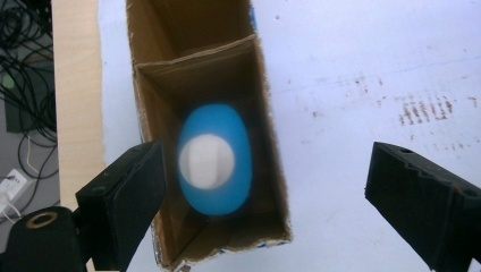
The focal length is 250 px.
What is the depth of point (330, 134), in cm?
33.3
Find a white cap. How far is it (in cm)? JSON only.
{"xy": [205, 160], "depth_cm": 13.9}
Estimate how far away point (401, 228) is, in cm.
8.0
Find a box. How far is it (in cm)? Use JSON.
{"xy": [197, 59], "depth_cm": 19.2}
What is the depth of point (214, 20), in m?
0.299
